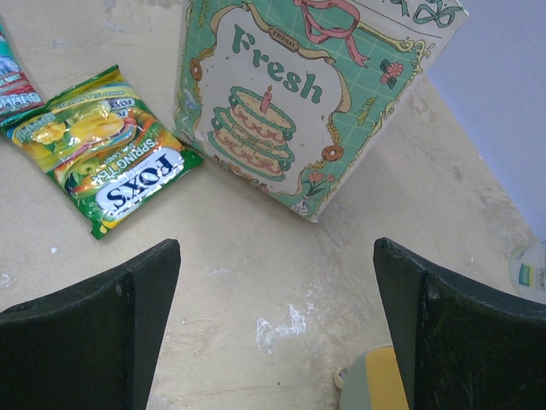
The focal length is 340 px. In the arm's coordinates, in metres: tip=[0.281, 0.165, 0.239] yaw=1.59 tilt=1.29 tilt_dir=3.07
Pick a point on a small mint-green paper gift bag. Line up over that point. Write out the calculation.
Small mint-green paper gift bag: pixel (281, 111)
Spot straight below the gripper: (215, 302)
Gap right in the image ≈ 0.032 m
Gap up in the image ≈ 0.148 m
Image right, in the arm's axes = (cos(yaw), sin(yaw)) = (cos(1.59), sin(1.59)) = (-0.019, 1.000)
Image up, in the arm's axes = (-sin(yaw), cos(yaw)) = (-1.000, -0.019)
Move = gap right * image right + gap up * image up = 0.032 * (-0.019, 1.000) + 0.148 * (-1.000, -0.019) = (-0.149, 0.029) m
Target = tip + move = (0.281, 0.165) + (-0.149, 0.029) = (0.132, 0.194) m
Length of the move = sqrt((-0.149)^2 + 0.029^2) = 0.152 m
Lined up to begin with (within 0.02 m)? 0.152 >= 0.02, so no
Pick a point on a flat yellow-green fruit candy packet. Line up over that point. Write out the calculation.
Flat yellow-green fruit candy packet: pixel (102, 149)
Spot straight below the gripper: (215, 302)
Gap right in the image ≈ -0.130 m
Gap up in the image ≈ 0.147 m
Image right, in the arm's axes = (cos(yaw), sin(yaw)) = (cos(1.59), sin(1.59)) = (-0.019, 1.000)
Image up, in the arm's axes = (-sin(yaw), cos(yaw)) = (-1.000, -0.019)
Move = gap right * image right + gap up * image up = -0.130 * (-0.019, 1.000) + 0.147 * (-1.000, -0.019) = (-0.145, -0.133) m
Target = tip + move = (0.281, 0.165) + (-0.145, -0.133) = (0.136, 0.032) m
Length of the move = sqrt((-0.145)^2 + (-0.133)^2) = 0.197 m
Lined up to begin with (within 0.02 m)? 0.197 >= 0.02, so no
